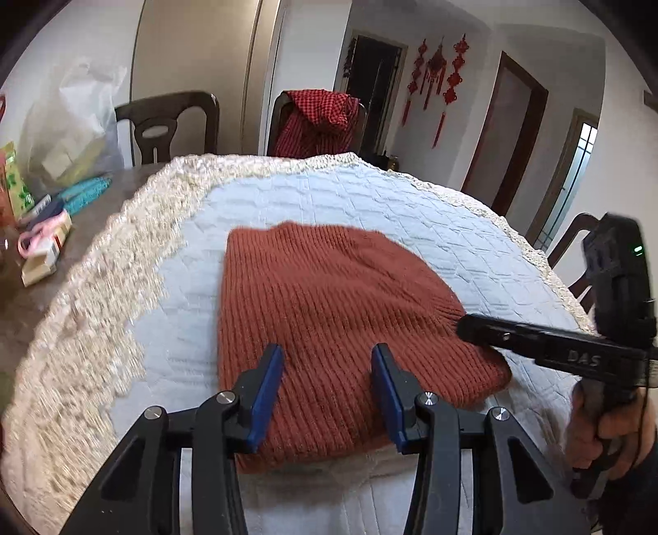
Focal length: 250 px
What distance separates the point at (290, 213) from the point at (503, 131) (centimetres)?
The real-world distance between the point at (290, 213) and the point at (503, 131) is approximately 310.2 centimeters.
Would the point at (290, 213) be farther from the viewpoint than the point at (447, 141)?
No.
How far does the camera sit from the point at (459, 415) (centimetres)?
Measured from the camera, the point at (459, 415) is 7.0 centimeters away.
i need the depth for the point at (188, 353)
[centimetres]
Relative to the camera, the point at (188, 353) sits at a depth of 15.1 centimeters.
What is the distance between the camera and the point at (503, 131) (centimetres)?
The point at (503, 131) has a depth from the camera of 195.6 centimeters.
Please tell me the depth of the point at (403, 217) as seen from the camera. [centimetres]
The picture puts the point at (403, 217) at a depth of 36.9 centimeters.
